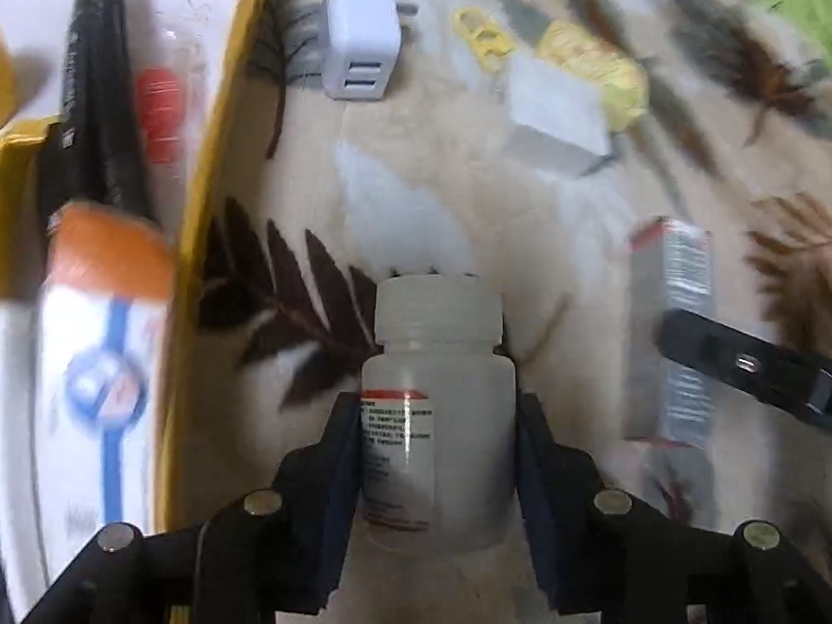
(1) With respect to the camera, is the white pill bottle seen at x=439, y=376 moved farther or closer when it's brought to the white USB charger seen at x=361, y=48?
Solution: farther
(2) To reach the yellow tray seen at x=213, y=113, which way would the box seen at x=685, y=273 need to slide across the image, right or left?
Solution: left
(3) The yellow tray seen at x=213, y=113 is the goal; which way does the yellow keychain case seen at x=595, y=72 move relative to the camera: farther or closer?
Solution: closer
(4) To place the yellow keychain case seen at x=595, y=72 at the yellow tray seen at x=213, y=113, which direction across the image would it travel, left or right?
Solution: left
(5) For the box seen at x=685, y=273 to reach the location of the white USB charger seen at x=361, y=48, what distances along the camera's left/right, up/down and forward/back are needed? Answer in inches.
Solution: left 5.1, then up 3.2, then back 0.9
